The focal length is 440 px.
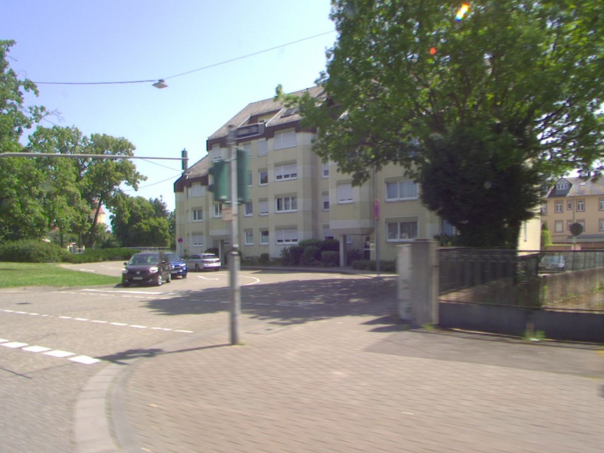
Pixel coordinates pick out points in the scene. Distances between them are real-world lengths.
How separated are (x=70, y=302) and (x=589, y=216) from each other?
278 feet

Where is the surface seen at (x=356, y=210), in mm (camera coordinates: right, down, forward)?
(3858, -1067, 31036)

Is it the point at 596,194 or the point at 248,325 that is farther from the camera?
the point at 596,194

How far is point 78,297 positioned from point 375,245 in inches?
795

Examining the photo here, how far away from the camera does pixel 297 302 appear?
13.1 metres

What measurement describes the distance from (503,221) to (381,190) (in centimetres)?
1719

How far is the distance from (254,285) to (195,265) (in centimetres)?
1641

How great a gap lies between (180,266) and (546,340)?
2398 centimetres

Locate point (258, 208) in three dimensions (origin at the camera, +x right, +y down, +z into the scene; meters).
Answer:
(-4.12, -1.65, 42.88)

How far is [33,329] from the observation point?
9196 mm

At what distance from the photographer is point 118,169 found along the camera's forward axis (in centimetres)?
7052

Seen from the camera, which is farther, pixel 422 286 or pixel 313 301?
pixel 313 301

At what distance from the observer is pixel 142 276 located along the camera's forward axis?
840 inches

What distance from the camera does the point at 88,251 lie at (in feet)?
203

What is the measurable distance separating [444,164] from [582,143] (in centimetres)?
678

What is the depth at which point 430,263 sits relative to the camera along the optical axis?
7.81 m

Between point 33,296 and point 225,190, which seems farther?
point 33,296

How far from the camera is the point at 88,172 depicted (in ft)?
218

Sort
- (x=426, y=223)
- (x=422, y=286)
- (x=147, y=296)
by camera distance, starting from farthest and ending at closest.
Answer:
(x=426, y=223), (x=147, y=296), (x=422, y=286)

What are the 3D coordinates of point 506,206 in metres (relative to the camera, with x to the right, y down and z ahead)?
(6.58, -0.63, 14.04)

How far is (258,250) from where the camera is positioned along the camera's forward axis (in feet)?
141

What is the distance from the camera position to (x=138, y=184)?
74452mm

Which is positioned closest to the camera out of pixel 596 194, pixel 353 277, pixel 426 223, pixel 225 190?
pixel 225 190
